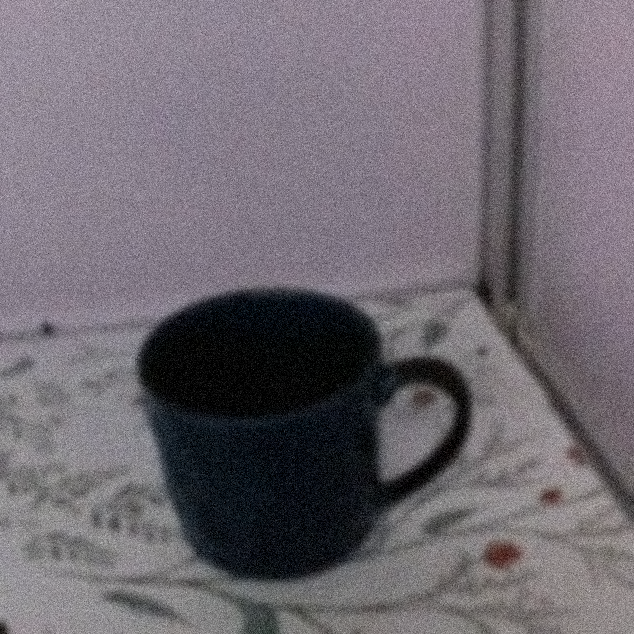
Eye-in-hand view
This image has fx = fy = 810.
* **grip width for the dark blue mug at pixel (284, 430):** 11.3 cm
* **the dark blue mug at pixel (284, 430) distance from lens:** 25.6 cm
